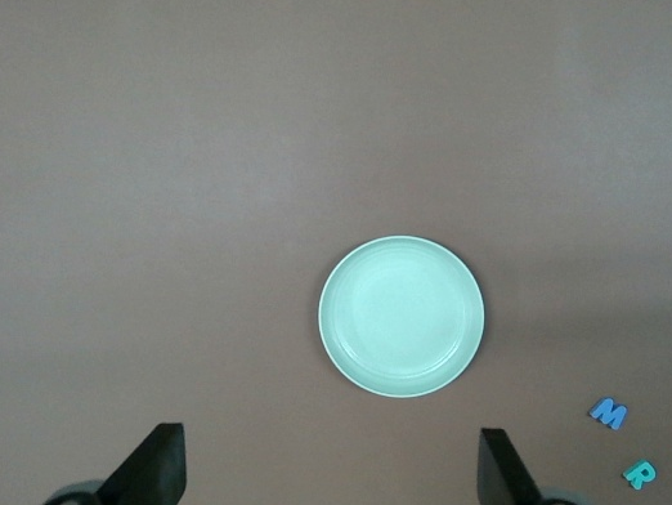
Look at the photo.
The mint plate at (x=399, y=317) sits 62 centimetres from the camera.
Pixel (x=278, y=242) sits 63 centimetres from the camera.
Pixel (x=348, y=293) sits 62 centimetres from the camera.
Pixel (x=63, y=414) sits 68 centimetres from the camera.
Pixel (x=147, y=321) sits 66 centimetres from the camera.
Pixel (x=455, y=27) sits 59 centimetres from the camera.
